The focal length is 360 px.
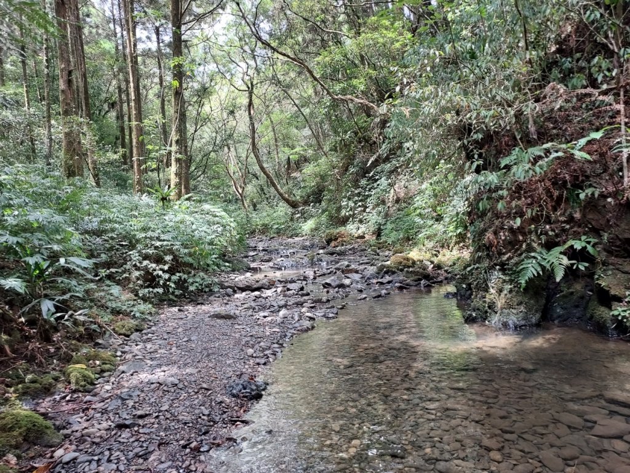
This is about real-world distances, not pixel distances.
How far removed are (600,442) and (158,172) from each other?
26.6 meters

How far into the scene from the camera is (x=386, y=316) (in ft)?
21.8

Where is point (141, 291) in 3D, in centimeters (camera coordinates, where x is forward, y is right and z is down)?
(662, -320, 100)

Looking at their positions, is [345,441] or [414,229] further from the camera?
[414,229]

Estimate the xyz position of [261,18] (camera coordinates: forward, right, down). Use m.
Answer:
(19.84, -2.98, -12.02)

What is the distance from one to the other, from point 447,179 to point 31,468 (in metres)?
8.70

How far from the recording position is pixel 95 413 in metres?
3.32

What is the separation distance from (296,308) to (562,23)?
6.64 meters

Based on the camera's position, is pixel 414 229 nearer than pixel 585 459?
No

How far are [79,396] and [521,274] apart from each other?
5803mm

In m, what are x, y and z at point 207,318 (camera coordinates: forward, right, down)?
(6.38, -1.91, 1.45)

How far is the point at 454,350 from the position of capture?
191 inches

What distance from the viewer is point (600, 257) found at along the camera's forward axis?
496cm

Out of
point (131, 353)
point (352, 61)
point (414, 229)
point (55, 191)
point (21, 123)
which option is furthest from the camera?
point (352, 61)

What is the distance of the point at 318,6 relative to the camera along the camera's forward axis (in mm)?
16344

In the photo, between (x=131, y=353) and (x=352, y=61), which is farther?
(x=352, y=61)

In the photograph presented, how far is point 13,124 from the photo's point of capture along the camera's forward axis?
25.8 feet

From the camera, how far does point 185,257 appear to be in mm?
7637

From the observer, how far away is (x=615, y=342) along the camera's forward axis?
4.53 metres

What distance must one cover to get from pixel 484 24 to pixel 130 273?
7.79 meters

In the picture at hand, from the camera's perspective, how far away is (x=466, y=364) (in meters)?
4.42

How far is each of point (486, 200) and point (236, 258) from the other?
8203 mm

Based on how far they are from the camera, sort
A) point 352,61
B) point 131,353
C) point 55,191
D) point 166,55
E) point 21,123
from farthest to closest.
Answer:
point 166,55 > point 352,61 > point 21,123 > point 55,191 > point 131,353
